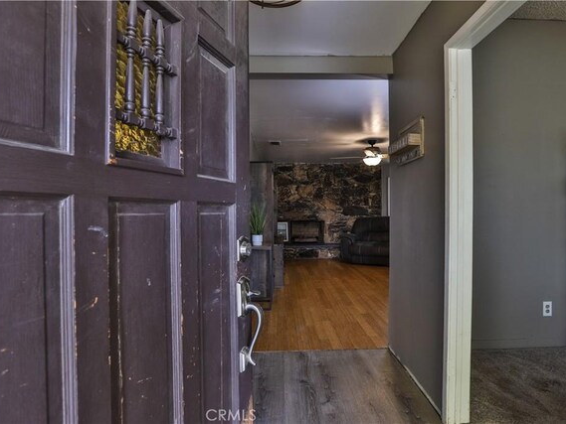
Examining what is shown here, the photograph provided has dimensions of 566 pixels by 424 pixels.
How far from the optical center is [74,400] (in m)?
0.44

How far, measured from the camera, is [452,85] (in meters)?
1.58

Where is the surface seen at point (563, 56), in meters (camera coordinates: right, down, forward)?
(2.18, -1.21, 2.55)

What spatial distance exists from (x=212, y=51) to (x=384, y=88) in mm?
2942

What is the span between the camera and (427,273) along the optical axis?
1.90 metres

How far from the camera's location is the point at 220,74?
2.62 feet

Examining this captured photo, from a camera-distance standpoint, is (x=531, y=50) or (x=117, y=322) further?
(x=531, y=50)

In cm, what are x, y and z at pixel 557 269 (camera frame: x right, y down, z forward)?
(215, 45, 257)

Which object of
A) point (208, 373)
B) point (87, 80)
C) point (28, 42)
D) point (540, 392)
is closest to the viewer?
point (28, 42)

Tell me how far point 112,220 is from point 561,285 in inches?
128

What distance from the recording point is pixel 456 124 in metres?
1.57

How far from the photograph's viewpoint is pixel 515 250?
2564mm

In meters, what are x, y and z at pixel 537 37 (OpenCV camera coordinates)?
(1.96, -1.35, 2.53)

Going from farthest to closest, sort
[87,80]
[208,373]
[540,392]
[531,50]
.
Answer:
[531,50], [540,392], [208,373], [87,80]

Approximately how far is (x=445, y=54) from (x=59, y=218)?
1800 mm

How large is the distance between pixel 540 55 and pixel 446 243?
2.04m

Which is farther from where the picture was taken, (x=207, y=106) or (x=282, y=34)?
(x=282, y=34)

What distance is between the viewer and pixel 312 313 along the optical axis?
11.8 feet

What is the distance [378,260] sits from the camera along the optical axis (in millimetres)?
6821

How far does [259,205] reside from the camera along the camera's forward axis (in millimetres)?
4805

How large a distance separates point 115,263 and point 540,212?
121 inches

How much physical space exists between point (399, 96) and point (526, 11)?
41.5 inches

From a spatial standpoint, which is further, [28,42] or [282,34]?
[282,34]
